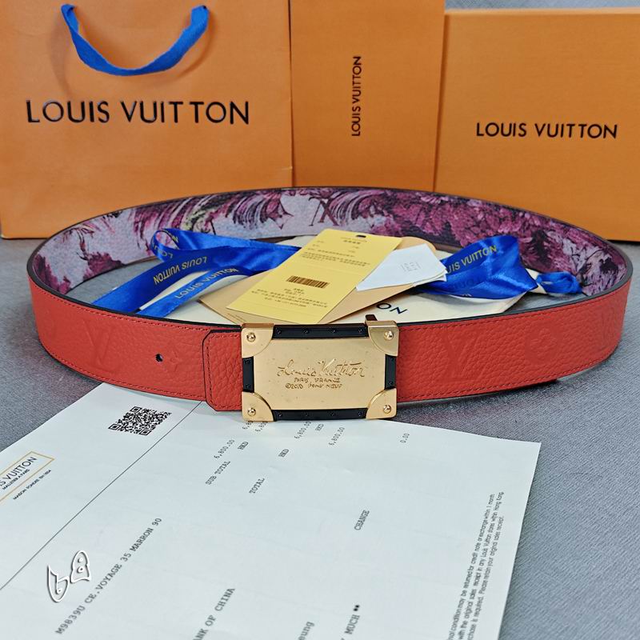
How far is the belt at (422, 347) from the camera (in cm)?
49.3
